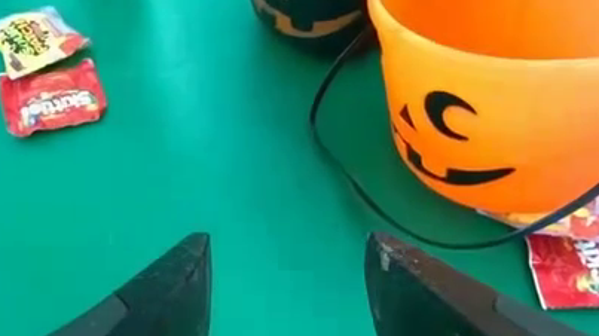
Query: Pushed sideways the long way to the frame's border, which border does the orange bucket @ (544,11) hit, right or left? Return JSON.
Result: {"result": "left"}
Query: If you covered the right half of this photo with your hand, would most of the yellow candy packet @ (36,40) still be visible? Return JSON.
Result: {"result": "yes"}
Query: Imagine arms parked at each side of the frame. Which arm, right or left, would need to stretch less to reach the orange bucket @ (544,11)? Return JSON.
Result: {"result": "right"}
